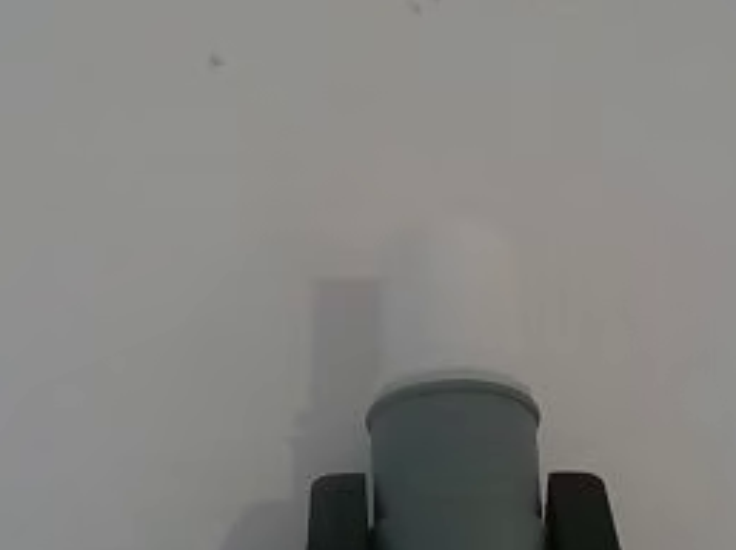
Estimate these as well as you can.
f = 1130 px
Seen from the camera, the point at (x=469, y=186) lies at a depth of 21.7 centimetres.
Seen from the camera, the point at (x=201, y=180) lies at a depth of 20.6 centimetres.
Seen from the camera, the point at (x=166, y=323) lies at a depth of 19.0 centimetres.
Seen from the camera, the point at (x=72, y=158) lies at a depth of 20.4 centimetres.
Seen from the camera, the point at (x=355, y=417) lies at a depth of 18.8 centimetres.
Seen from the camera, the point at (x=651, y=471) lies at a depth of 19.2 centimetres.
